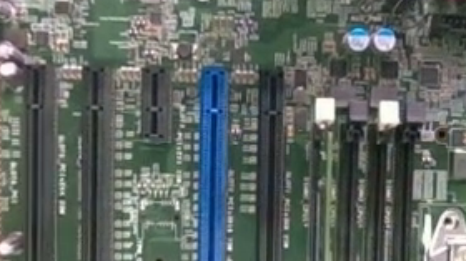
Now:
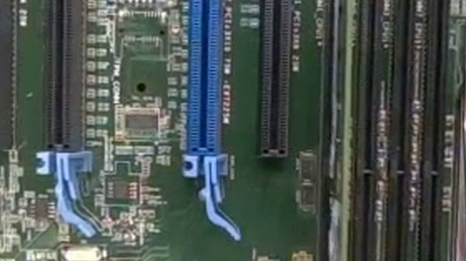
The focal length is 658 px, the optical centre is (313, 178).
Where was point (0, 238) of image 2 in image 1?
out of view
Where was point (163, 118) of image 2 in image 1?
out of view
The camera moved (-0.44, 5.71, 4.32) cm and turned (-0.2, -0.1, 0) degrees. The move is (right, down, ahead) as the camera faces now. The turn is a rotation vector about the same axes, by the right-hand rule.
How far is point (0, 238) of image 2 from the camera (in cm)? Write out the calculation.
Match in image 1: out of view, so can't triangulate
Depth by eye ≈ 19.5 cm
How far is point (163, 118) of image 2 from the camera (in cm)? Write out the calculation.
Match in image 1: out of view, so can't triangulate
Depth by eye ≈ 19.6 cm
